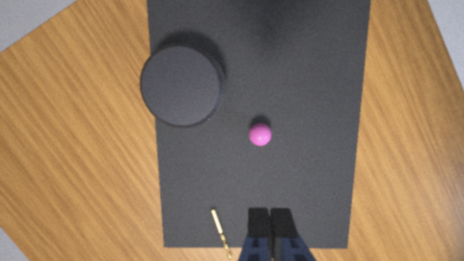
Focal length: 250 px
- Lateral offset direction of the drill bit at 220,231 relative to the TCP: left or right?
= left
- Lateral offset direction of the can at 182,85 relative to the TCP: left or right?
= left
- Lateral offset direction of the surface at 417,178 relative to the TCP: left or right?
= right
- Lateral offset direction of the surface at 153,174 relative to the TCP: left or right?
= left
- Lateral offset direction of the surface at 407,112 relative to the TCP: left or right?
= right
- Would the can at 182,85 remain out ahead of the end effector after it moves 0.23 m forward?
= No.
